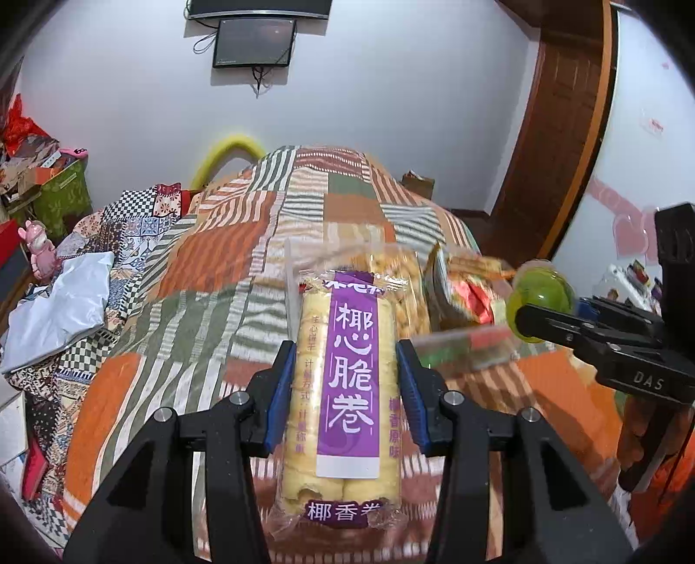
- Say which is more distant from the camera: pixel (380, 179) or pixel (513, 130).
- Pixel (513, 130)
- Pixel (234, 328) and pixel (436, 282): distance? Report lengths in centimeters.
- 20 centimetres
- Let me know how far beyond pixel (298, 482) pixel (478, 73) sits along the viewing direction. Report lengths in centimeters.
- 123 centimetres
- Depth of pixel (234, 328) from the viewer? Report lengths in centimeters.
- 26 centimetres
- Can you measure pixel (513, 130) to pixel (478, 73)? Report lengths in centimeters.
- 65 centimetres
